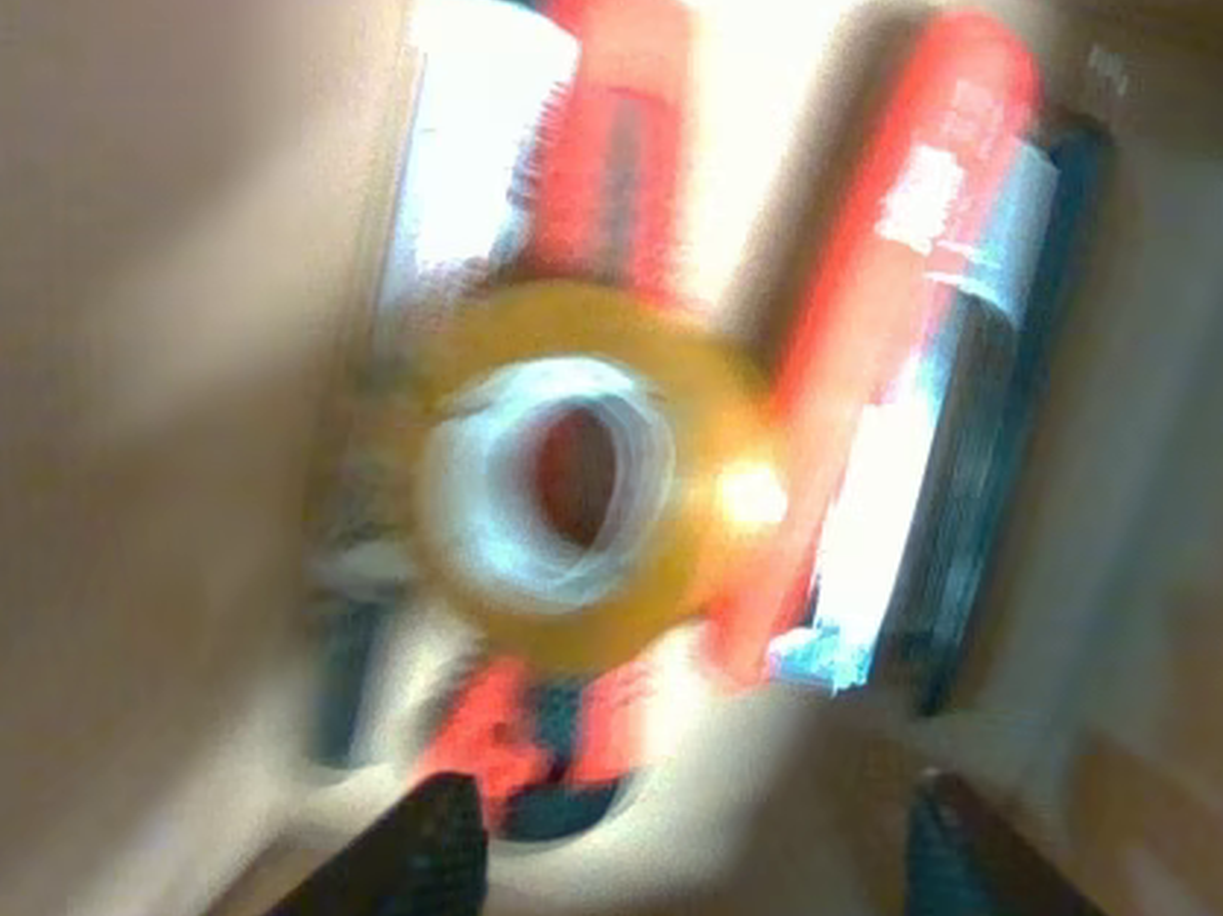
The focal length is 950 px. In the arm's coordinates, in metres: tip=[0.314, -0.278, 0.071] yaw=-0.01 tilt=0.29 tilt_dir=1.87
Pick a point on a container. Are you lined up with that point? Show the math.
Container: pixel (4, 399)
Where the gripper would land: (709, 636)
Error right in the image: about -0.134 m
Error up in the image: about 0.034 m
Image right, in the arm's axes = (cos(yaw), sin(yaw)) = (cos(-0.01), sin(-0.01)) = (1.000, -0.010)
Image up, in the arm's axes = (-sin(yaw), cos(yaw)) = (0.010, 1.000)
Move = error right * image right + error up * image up = -0.134 * (1.000, -0.010) + 0.034 * (0.010, 1.000) = (-0.134, 0.035) m
Goal = tip + move = (0.314, -0.278) + (-0.134, 0.035) = (0.180, -0.243) m
Distance to move = sqrt((-0.134)^2 + 0.035^2) = 0.138 m
Lined up (within 0.02 m)? 0.138 >= 0.02, so no
